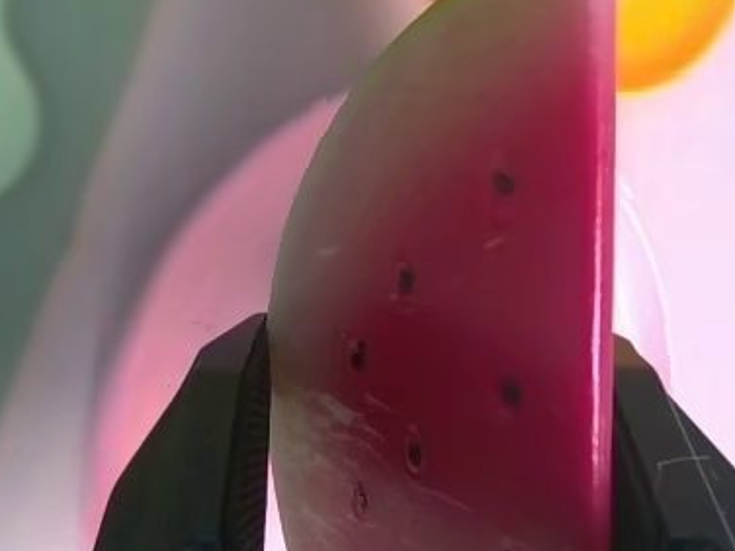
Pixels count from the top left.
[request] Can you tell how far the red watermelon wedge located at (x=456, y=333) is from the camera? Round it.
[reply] 9 cm
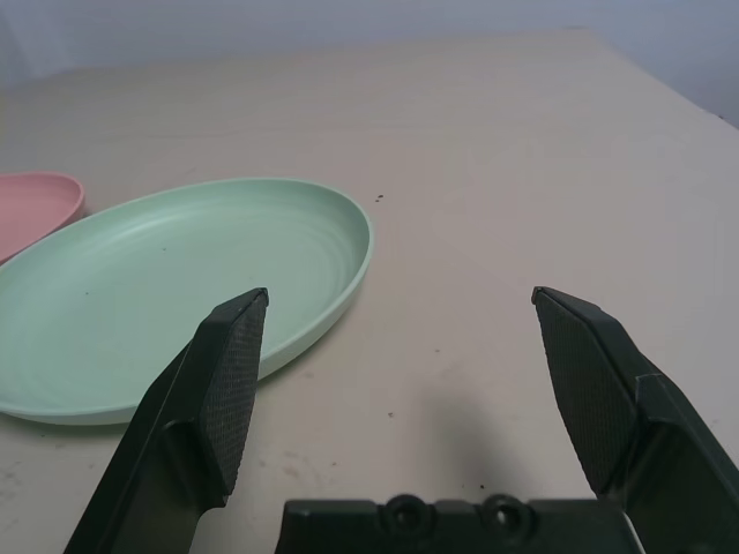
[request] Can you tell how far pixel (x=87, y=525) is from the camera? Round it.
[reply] 6 cm
